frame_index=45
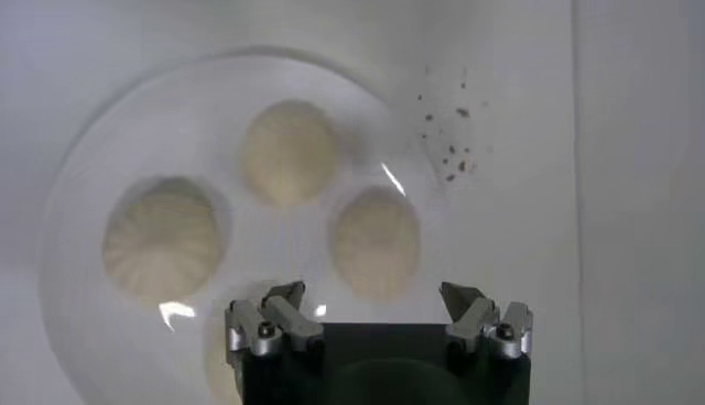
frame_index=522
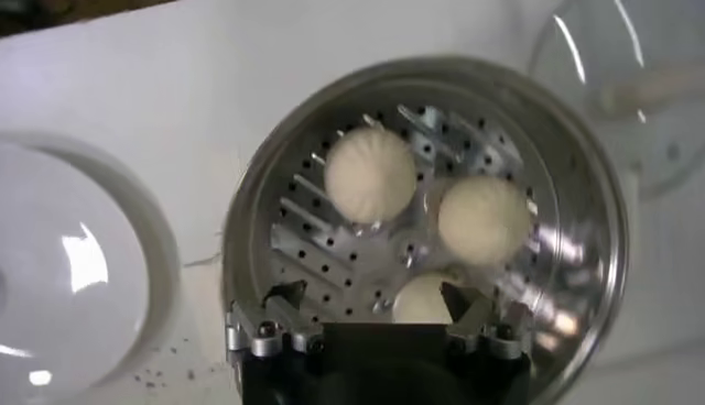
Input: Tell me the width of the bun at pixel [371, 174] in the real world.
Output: ~3.0 in.
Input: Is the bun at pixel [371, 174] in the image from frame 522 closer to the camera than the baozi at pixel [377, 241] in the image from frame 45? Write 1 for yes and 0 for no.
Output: 1
